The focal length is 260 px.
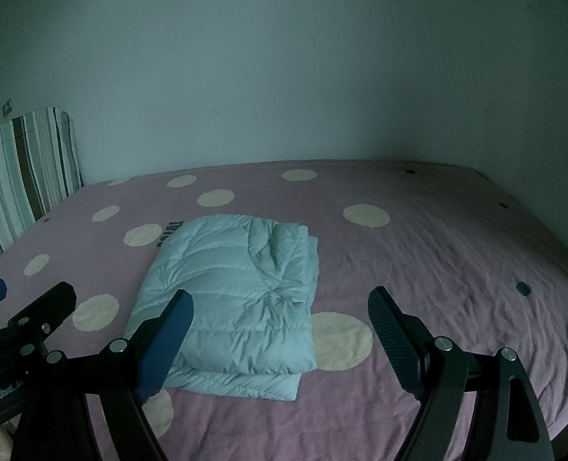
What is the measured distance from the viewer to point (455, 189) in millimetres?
711

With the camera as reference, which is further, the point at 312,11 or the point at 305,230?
the point at 312,11

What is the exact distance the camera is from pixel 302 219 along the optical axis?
58.6cm

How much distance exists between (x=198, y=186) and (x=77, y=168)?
33.51 inches

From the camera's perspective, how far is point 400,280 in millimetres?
395

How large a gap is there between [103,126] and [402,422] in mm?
1394

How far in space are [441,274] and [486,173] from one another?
2.742 ft

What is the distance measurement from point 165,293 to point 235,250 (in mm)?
113

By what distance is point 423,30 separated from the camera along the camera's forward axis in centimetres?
65.8

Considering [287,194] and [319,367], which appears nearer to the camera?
[319,367]

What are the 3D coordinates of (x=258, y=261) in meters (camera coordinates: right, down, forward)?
(-0.034, 0.041, 0.343)

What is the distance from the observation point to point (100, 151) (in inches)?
38.39

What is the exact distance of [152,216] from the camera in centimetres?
65.6

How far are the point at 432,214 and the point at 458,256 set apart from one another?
0.17 meters

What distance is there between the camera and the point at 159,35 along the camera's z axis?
0.72 metres

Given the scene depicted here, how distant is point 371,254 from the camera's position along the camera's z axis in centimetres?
46.3

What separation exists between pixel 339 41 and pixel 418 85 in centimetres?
34.6

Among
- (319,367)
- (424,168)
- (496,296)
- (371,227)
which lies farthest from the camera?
(424,168)

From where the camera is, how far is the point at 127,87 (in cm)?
82.9

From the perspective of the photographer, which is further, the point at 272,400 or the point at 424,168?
the point at 424,168

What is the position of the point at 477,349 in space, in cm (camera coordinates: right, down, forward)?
(27.3, 16.6, 25.6)

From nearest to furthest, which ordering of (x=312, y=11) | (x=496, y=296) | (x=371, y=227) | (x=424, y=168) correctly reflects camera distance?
1. (x=496, y=296)
2. (x=371, y=227)
3. (x=312, y=11)
4. (x=424, y=168)

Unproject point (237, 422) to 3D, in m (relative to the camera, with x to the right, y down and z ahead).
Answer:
(-0.049, 0.206, 0.216)
